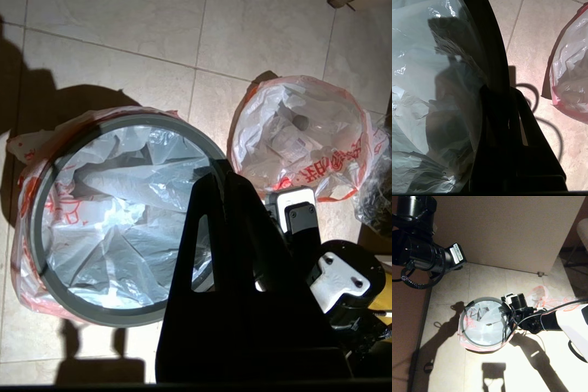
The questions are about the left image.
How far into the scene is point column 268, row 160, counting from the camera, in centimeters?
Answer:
69.5 centimeters.
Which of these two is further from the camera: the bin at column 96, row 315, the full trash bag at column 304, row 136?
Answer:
The full trash bag.
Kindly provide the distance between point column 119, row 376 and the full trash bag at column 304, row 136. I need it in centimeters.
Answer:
64.4 centimeters.
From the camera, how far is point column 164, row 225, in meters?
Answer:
0.455 meters.
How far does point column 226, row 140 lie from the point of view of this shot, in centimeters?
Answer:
74.9 centimeters.
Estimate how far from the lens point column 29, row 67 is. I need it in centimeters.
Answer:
60.3 centimeters.
